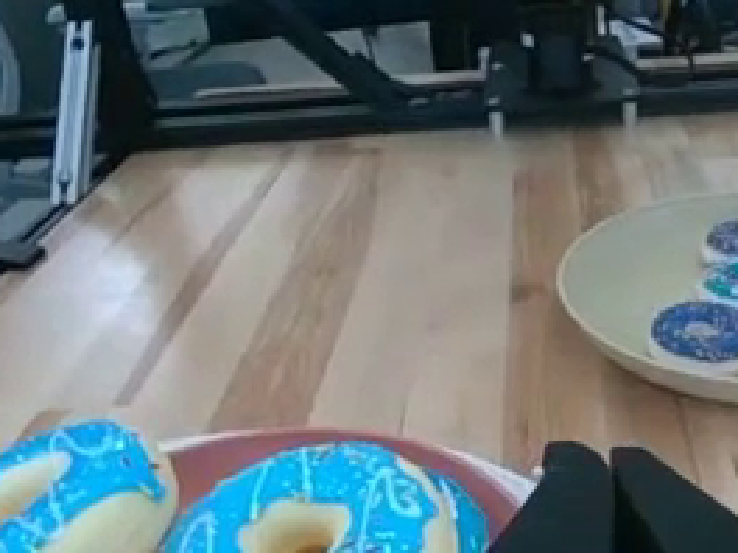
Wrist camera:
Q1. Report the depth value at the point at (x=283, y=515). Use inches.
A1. Approximately 10 inches.

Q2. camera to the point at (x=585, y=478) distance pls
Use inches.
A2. Close to 4 inches.

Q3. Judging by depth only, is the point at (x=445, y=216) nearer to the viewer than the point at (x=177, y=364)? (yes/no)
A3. no

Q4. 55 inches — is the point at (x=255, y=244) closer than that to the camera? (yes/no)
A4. yes

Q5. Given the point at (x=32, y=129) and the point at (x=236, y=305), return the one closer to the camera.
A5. The point at (x=236, y=305) is closer to the camera.

